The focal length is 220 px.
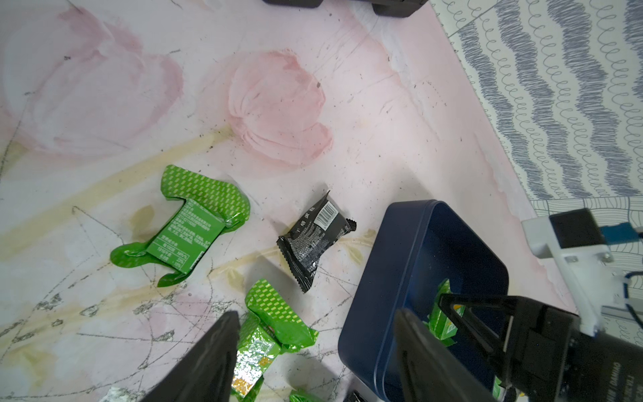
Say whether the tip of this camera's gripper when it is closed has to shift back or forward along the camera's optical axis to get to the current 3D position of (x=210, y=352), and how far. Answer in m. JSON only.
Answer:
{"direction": "back", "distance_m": 0.022}

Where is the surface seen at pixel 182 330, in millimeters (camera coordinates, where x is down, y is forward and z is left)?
(94, 169, 101)

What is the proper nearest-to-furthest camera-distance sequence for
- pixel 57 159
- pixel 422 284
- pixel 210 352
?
pixel 210 352
pixel 57 159
pixel 422 284

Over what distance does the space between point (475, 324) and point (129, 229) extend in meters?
0.320

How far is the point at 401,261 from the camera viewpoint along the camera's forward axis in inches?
8.81

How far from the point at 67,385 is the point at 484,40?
620 millimetres

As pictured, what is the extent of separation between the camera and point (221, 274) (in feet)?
0.607

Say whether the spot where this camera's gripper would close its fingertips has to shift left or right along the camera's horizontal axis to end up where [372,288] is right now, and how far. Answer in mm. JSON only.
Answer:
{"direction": "right", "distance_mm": 58}

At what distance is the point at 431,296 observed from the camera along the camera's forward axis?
30.7 centimetres

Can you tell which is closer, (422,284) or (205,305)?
(205,305)

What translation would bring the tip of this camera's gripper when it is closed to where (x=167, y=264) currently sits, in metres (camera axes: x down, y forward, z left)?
(-0.007, 0.058, 0.101)

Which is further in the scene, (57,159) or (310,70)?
(310,70)

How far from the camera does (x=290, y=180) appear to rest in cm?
22.1

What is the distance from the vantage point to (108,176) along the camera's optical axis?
155 mm

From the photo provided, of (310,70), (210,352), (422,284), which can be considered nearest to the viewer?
(210,352)

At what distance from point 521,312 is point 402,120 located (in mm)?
230

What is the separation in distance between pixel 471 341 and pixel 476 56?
0.438m

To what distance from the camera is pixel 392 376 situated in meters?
0.261

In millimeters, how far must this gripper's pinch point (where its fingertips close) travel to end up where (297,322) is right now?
94

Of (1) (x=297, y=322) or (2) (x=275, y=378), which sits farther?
(2) (x=275, y=378)

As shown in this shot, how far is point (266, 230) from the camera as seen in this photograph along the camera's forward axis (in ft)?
0.675

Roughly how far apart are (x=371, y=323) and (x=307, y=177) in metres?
0.145

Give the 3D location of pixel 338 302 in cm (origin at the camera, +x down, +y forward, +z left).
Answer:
(10.5, 23.7, -2.2)

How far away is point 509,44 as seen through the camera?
1.218 ft

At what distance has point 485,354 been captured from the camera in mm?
198

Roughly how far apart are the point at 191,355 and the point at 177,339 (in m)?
0.127

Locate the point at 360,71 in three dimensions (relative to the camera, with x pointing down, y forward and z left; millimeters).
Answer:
(-143, 278, -54)
